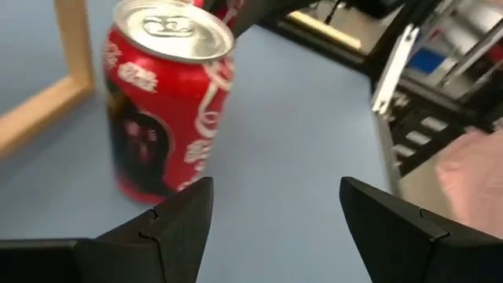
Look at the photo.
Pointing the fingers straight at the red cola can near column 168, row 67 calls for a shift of 0.050m left and 0.049m up.
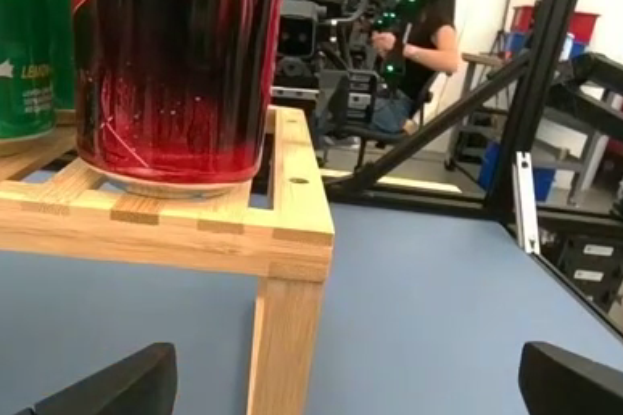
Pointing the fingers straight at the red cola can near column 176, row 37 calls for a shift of 0.046m left and 0.069m up.
